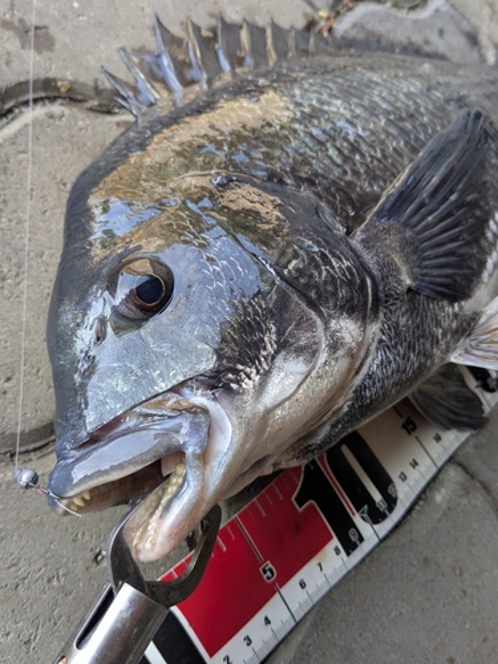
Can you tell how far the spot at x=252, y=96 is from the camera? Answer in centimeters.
~25.9 cm

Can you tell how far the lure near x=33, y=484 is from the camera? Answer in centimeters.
~22.2 cm

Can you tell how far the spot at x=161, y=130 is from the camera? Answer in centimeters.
~24.9 cm

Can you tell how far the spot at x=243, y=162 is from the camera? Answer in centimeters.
~24.1 cm

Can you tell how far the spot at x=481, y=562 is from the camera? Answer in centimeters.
~31.5 cm

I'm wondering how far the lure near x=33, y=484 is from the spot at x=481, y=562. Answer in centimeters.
~18.7 cm

